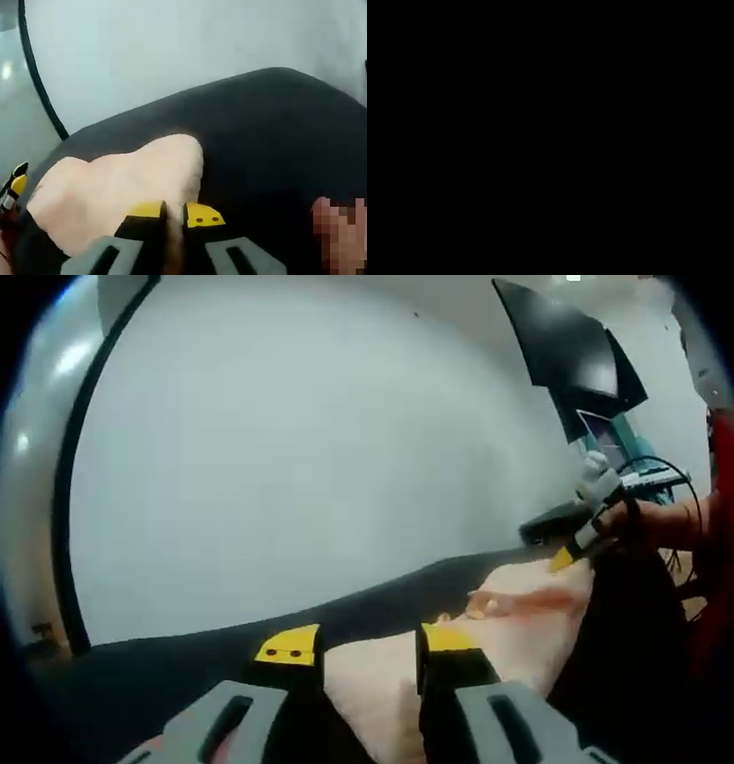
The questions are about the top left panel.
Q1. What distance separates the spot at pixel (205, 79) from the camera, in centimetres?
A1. Estimated at 52.5 cm.

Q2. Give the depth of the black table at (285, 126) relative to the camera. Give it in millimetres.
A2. I'd say 174 mm.

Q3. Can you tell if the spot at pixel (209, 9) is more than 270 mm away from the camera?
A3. yes

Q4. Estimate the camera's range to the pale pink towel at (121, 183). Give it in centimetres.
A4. 14.7 cm from the camera.

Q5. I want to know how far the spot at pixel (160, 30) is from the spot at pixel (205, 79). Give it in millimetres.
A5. About 253 mm.

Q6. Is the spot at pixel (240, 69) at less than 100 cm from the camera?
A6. yes

